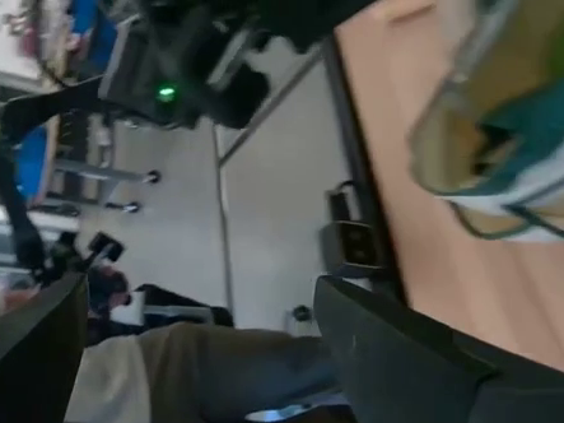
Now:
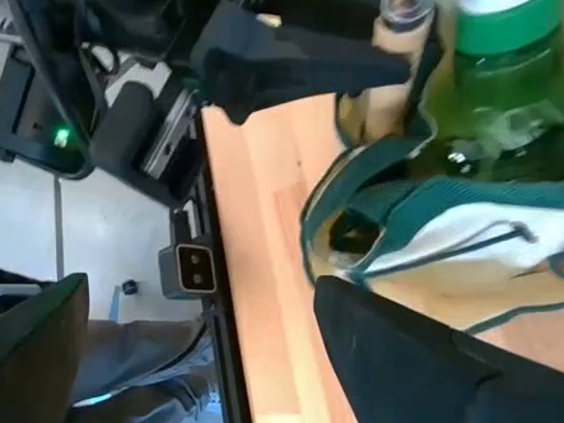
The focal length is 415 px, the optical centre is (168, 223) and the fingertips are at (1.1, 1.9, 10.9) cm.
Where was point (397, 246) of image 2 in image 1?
[543, 152]
